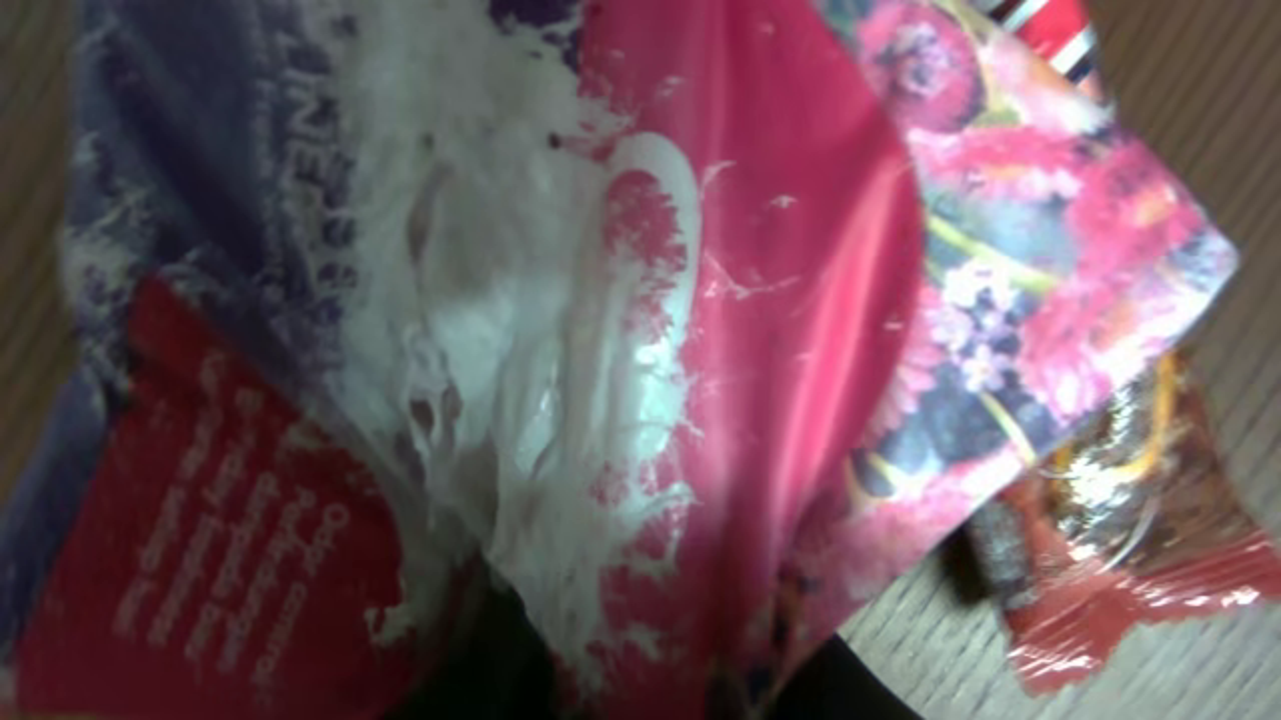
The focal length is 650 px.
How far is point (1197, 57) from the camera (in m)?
0.115
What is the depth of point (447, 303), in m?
0.077
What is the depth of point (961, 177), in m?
0.068
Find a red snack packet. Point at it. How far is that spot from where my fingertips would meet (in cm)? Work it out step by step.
Where the fingertips would meet: at (640, 591), depth ≈ 9.5 cm
Red snack packet: at (1117, 541), depth ≈ 9.9 cm
Forward = object depth - fingertip depth = 9.9 - 9.5 = 0.4 cm
Right of the fingertips ≈ 7.3 cm
Down from the fingertips ≈ -0.6 cm
Distance = sqrt(forward^2 + right^2 + down^2) = sqrt(0.4^2 + 7.3^2 + (-0.6)^2) = 7.3 cm
